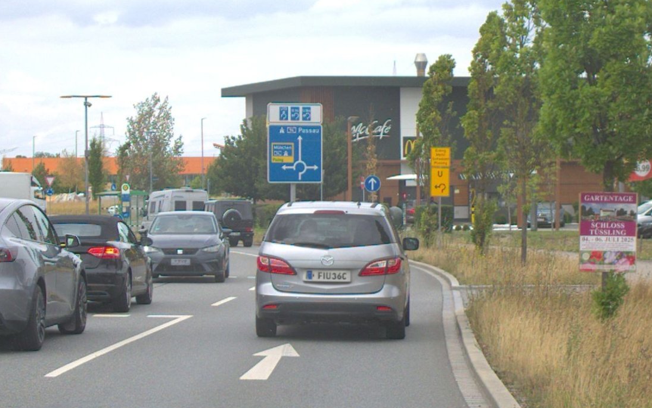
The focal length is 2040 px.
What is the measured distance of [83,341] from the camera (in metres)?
23.0

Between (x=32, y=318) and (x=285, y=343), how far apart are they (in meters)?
3.37

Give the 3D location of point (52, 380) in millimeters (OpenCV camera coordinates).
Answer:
(-2419, 1550, 17999)

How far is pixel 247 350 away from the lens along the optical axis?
854 inches

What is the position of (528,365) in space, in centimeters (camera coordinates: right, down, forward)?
(174, 137, 1761)

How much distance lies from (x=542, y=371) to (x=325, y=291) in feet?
19.8

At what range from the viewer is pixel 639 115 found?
21662 millimetres

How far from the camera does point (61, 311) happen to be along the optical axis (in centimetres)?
2141

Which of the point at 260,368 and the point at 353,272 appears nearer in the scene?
the point at 260,368

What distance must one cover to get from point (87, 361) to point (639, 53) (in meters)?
6.55

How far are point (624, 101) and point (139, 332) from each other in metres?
6.74

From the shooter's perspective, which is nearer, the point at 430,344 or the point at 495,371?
the point at 495,371

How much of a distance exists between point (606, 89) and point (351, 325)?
389cm

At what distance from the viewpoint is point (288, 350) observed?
21.6 meters

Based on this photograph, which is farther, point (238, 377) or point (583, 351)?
point (238, 377)

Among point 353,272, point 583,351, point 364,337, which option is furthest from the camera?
point 364,337

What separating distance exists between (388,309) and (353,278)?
1.82 feet

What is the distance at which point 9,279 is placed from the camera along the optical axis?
2050 centimetres

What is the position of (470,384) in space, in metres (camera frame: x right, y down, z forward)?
(1.26, 1.56, 17.86)

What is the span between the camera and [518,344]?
19064 mm

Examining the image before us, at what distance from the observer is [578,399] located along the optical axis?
14516mm

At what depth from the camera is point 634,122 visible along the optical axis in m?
21.8

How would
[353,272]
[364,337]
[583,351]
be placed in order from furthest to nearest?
[364,337] > [353,272] > [583,351]
